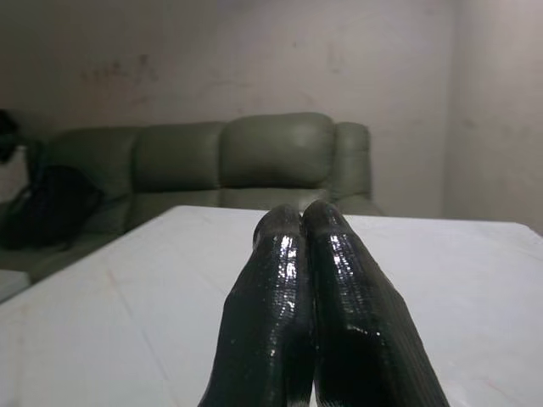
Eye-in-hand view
Could you check which is nearer to the camera, the point at (299, 231) or the point at (62, 304)? Answer: point at (299, 231)
How far is the point at (248, 264) from me, looking through this camera, in centimetres? Answer: 7.6
What's the z-distance of the point at (149, 383) from the camera, in centimetres? Answer: 30.9
What's the distance from my viewpoint to the point at (359, 240), in centimetres? Answer: 7.8
